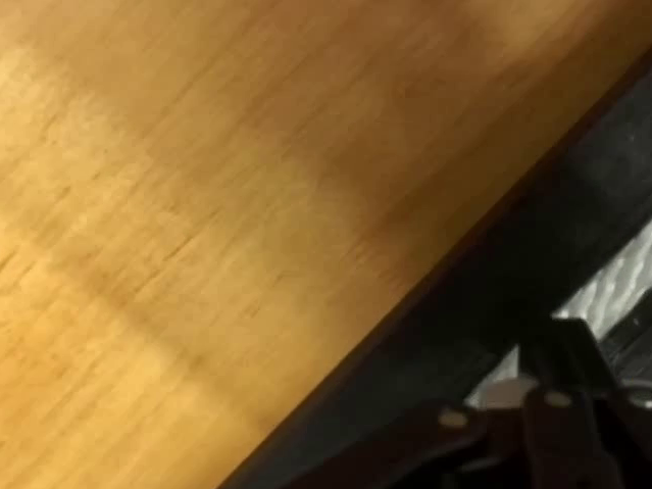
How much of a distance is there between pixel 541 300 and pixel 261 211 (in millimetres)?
95

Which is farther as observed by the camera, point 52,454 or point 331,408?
point 52,454

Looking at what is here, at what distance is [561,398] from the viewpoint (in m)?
0.12

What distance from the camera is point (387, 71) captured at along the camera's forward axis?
22.2 centimetres

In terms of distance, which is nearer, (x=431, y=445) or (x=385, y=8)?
(x=431, y=445)

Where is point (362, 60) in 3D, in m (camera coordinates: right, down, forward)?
(0.011, -0.053, 0.222)

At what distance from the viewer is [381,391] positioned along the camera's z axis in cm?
18.7

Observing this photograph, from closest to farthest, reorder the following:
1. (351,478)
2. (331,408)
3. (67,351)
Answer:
(351,478) → (331,408) → (67,351)

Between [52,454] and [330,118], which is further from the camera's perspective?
[52,454]

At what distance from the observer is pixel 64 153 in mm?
235

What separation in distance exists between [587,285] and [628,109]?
1.67 inches

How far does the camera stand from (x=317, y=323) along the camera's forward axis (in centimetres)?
24.2

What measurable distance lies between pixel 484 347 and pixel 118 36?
0.14m

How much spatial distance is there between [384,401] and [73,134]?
122mm

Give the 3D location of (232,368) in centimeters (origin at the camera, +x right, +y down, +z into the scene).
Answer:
(-3.0, 4.0, 24.8)

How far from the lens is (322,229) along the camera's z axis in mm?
235

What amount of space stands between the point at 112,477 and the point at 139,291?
0.221ft

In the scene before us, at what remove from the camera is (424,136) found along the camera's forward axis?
0.23 meters

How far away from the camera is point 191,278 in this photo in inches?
9.51

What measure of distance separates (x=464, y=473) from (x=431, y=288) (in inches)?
2.85

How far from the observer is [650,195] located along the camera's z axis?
17.0 cm

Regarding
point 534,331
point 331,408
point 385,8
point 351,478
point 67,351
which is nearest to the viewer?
point 351,478

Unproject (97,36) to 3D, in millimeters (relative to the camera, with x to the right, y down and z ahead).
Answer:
(-63, -58, 226)
